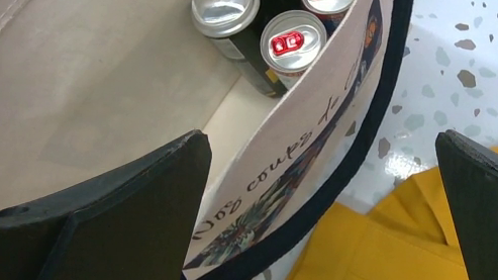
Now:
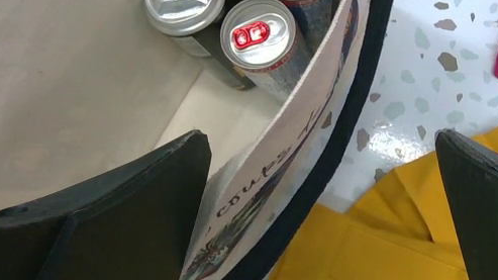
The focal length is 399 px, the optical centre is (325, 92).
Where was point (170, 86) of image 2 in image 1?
[209, 91]
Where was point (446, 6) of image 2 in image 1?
[467, 27]
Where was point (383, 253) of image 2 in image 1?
[399, 251]
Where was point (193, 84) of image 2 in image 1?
[231, 89]
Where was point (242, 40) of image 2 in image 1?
[279, 48]
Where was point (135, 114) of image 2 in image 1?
[178, 114]
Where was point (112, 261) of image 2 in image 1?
on the gripper
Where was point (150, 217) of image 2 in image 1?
on the gripper
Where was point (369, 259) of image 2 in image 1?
[385, 256]
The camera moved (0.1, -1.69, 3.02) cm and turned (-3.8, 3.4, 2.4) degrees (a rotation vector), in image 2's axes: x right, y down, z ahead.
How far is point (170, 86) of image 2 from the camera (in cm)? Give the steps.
In image 1: (209, 91)
Lens distortion: small
With the camera's turn undone = (209, 91) rotated by (3.8, -3.4, -2.4) degrees = (182, 70)
Shift in y = 70 − 86 = -16 px
Pixels from centre = 70 − 92 = -22 px
Depth = (focal length × move down − pixels from centre × move ahead) / shift = (399 × (-1.69) − (-22) × 3.02) / (-16) = (-674.31 − (-66.44)) / (-16) = -607.87 / (-16) = 38.0 cm
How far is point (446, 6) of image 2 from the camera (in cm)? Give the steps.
In image 1: (467, 27)
Lens distortion: small
With the camera's turn undone = (467, 27) rotated by (3.8, -3.4, -2.4) degrees = (439, -4)
Shift in y = -4 − 6 = -10 px
Pixels from centre = -4 − 92 = -96 px
Depth = (focal length × move down − pixels from centre × move ahead) / shift = (399 × (-1.69) − (-96) × 3.02) / (-10) = (-674.31 − (-289.92)) / (-10) = -384.39 / (-10) = 38.4 cm
